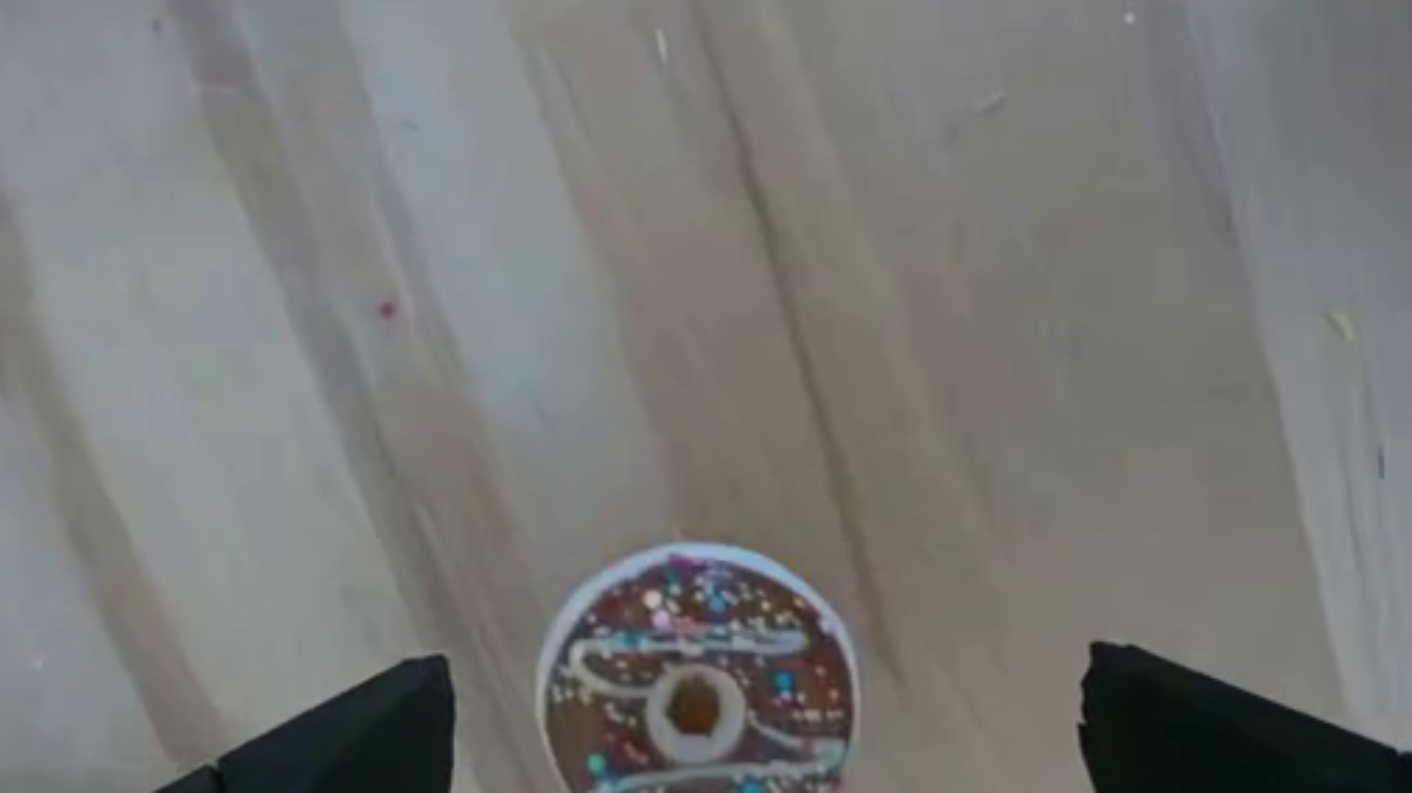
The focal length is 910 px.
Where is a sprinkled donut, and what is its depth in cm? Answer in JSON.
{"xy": [698, 659], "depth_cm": 12.7}
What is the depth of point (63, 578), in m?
0.141
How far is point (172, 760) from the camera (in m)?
0.147
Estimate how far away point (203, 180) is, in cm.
13.1
